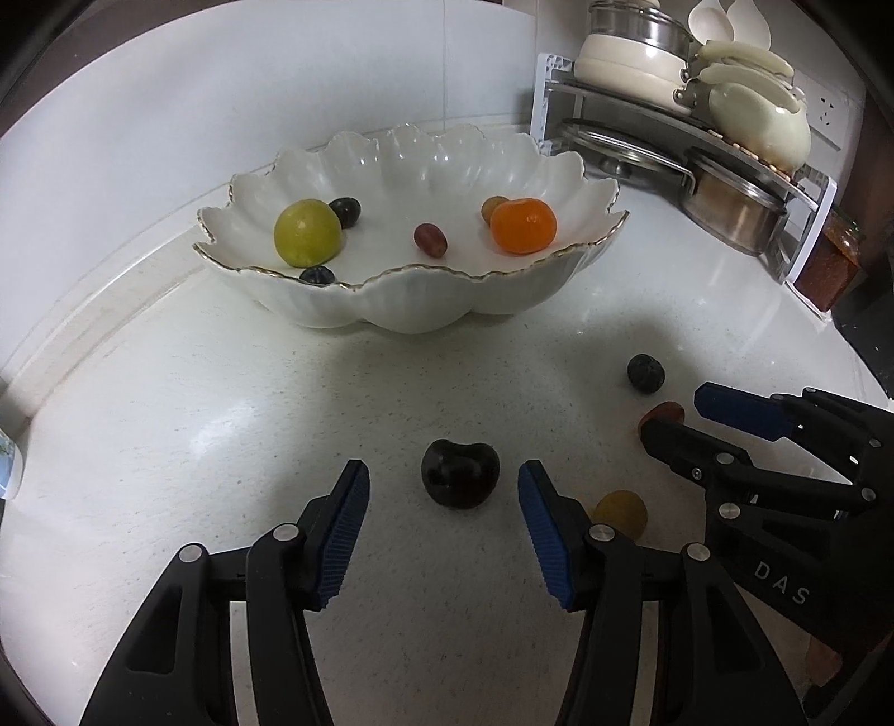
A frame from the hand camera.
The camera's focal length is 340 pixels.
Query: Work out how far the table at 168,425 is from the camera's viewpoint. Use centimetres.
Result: I'd estimate 15.1 centimetres.
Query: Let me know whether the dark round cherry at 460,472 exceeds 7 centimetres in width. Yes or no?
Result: no
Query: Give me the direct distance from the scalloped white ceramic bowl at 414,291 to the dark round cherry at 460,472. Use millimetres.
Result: About 66 millimetres.
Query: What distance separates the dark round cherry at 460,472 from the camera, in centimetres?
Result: Roughly 11.9 centimetres from the viewpoint.
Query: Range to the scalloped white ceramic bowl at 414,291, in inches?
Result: Approximately 4.7 inches.
